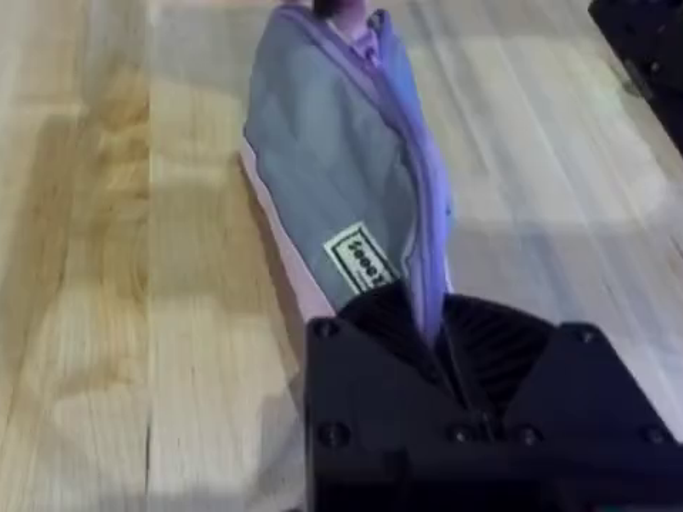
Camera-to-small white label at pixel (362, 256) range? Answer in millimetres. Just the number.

205

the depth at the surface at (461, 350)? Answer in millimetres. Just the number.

167

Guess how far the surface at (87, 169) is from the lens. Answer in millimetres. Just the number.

317

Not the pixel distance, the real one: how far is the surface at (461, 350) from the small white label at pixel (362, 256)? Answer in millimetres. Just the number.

57

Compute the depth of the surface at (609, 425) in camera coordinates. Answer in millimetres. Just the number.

131

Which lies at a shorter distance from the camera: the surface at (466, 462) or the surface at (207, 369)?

surface at (466, 462)

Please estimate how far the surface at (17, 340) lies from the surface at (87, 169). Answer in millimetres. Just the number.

116

